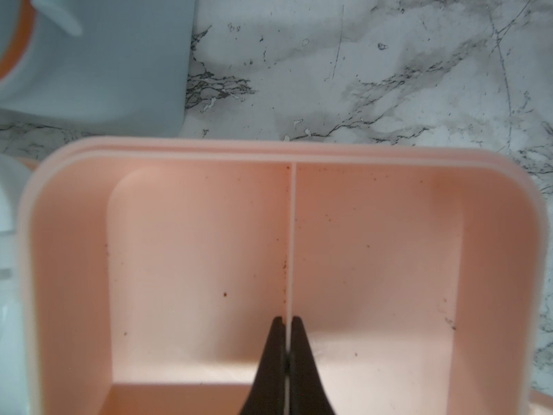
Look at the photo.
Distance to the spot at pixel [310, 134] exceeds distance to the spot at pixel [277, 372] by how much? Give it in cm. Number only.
13.0
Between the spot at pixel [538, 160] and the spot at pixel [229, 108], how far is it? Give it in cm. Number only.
28.3
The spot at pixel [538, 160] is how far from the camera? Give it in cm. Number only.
20.0
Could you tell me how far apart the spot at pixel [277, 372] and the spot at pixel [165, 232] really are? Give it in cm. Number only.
7.5
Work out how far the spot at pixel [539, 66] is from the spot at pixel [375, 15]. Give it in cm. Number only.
15.5
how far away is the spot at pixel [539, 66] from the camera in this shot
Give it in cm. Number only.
19.3
